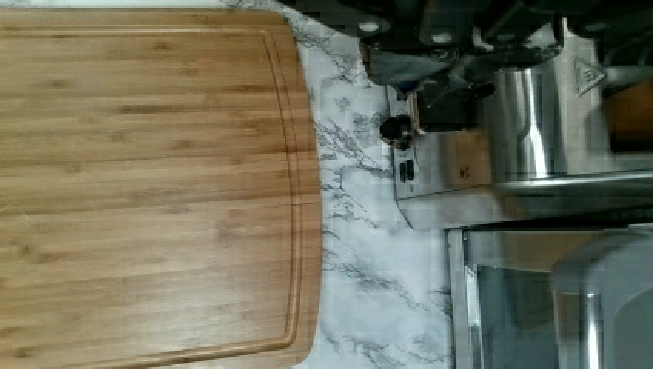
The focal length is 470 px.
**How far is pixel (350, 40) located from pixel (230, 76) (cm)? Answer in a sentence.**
Pixel (350, 40) and pixel (230, 76) sit about 11.7 centimetres from each other.

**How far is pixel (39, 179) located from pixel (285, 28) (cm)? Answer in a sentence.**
Pixel (39, 179) and pixel (285, 28) sit about 22.5 centimetres from each other.

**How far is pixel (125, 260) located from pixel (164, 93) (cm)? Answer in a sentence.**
Pixel (125, 260) and pixel (164, 93) sit about 13.3 centimetres from each other.

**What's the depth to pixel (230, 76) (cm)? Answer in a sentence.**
The camera sees pixel (230, 76) at a depth of 39.0 centimetres.

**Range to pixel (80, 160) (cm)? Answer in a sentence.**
The camera is separated from pixel (80, 160) by 36.1 centimetres.

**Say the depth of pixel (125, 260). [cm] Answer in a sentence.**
The camera is separated from pixel (125, 260) by 36.1 centimetres.

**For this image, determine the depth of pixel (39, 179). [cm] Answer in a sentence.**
The z-distance from the camera to pixel (39, 179) is 35.4 centimetres.

